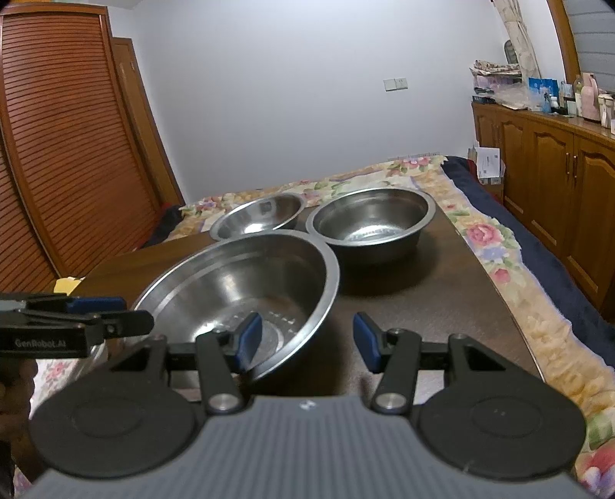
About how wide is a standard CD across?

A standard CD is about 12 centimetres across.

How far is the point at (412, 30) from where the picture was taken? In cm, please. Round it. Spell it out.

one hundred forty-five centimetres

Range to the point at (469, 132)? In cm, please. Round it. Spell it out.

one hundred seventy-nine centimetres

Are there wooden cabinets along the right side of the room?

Yes, there are wooden cabinets along the right side.

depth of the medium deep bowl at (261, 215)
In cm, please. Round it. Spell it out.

forty centimetres

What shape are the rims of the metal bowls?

The rims of the metal bowls are round.

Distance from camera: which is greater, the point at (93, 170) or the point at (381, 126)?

the point at (381, 126)

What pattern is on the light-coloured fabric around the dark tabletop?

The fabric has a floral pattern.

